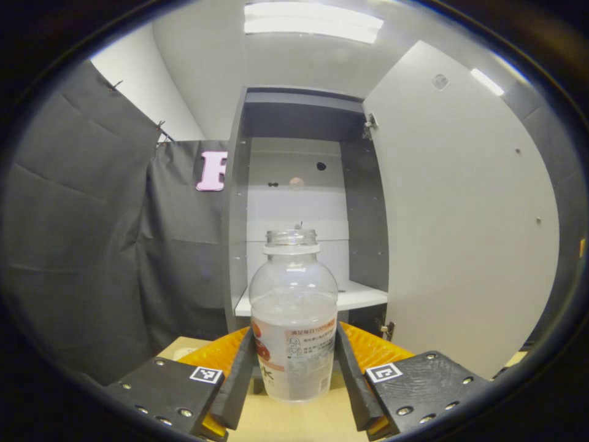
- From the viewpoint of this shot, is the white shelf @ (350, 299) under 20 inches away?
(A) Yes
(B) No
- A
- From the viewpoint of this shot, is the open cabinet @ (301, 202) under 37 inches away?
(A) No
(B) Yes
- B
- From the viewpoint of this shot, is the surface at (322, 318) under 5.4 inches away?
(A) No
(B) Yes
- B
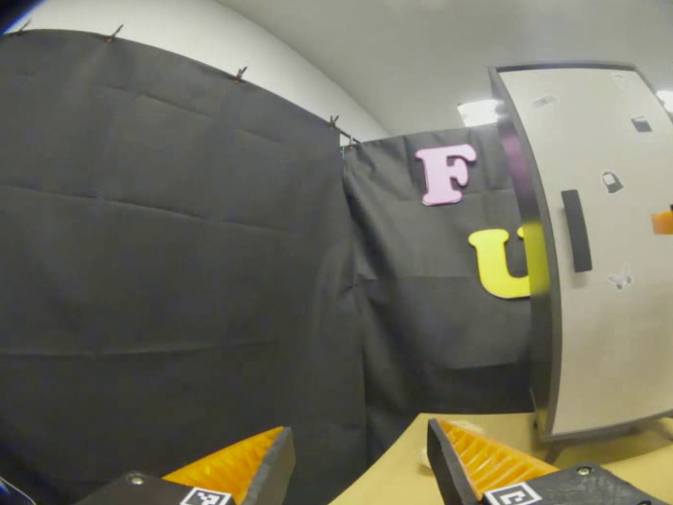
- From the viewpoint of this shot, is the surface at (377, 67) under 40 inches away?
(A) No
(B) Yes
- A
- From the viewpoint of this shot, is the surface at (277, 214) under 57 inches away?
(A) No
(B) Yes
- B
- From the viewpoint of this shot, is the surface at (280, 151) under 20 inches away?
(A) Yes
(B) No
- B
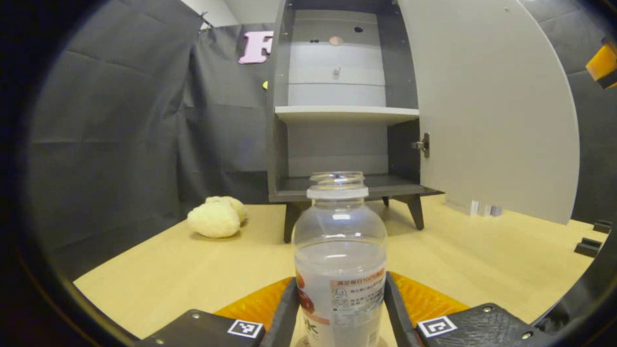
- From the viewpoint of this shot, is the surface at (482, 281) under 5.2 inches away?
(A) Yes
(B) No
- B
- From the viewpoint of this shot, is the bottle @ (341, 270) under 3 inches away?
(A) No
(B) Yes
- A
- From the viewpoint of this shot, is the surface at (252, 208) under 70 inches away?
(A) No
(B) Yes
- B
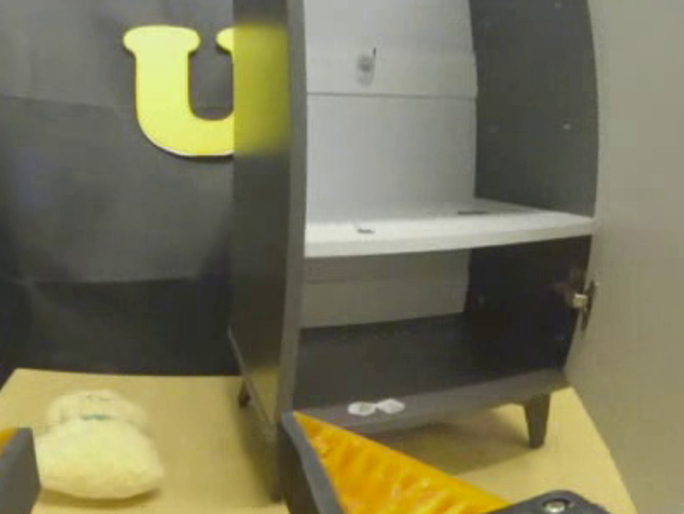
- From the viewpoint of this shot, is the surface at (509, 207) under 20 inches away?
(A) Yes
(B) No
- B
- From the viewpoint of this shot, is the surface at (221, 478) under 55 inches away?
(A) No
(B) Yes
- B
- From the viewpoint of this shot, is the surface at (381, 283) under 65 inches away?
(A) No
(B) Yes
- B
